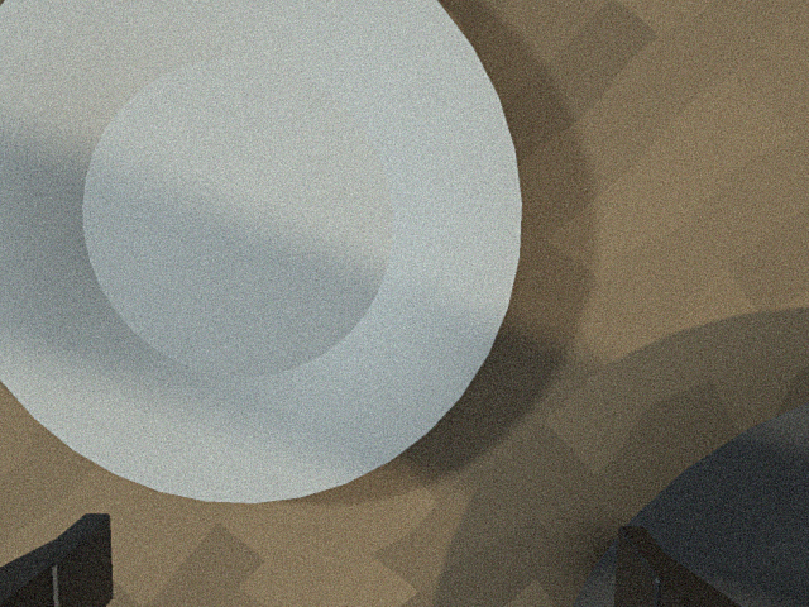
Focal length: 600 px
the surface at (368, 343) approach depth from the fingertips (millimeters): 66
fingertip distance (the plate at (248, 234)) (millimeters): 108
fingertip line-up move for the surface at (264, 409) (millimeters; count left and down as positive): [38, -15]
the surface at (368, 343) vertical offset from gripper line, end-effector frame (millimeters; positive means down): -37
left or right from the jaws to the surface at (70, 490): left
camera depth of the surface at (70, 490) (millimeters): 211
